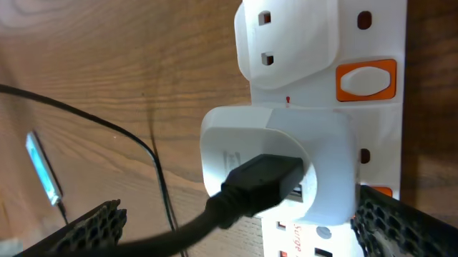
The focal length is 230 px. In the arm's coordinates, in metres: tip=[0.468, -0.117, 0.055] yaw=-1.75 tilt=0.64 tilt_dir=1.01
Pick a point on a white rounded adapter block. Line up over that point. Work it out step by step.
White rounded adapter block: at (247, 131)
Where the gripper would land: (286, 164)
Gap right in the picture ≈ 0.005 m (as if seen from straight overhead; perspective puts the point's pixel left of the landing spot)
Gap up in the picture ≈ 0.033 m
Picture right, in the arm's axes = (cos(yaw), sin(yaw)) = (cos(-1.75), sin(-1.75)) = (-0.178, -0.984)
Picture up, in the arm's axes = (-sin(yaw), cos(yaw)) = (0.984, -0.178)
Move = gap right × picture right + gap up × picture up = 0.005 × (-0.178, -0.984) + 0.033 × (0.984, -0.178) = (0.032, -0.011) m
Target = tip + move = (0.468, -0.117) + (0.032, -0.011) = (0.500, -0.128) m
Distance to move = √(0.032² + (-0.011)²) = 0.034 m
Lined up to begin with (within 0.02 m)? 0.034 ≥ 0.02, so no
